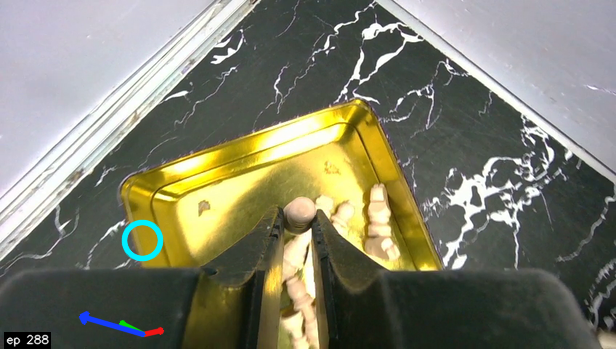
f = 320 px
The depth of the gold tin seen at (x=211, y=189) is 238 mm.
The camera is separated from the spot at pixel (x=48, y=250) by 227 mm.
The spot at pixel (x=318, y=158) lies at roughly 248 mm from the camera.
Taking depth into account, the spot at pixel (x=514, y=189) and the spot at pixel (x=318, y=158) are 165 mm apart.
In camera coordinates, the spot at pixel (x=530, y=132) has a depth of 268 mm.
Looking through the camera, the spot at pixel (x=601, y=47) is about 214 mm away.
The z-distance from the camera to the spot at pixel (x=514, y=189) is 258 mm.
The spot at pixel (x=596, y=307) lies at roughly 244 mm from the camera.
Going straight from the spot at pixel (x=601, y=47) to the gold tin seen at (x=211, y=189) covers 293 mm.
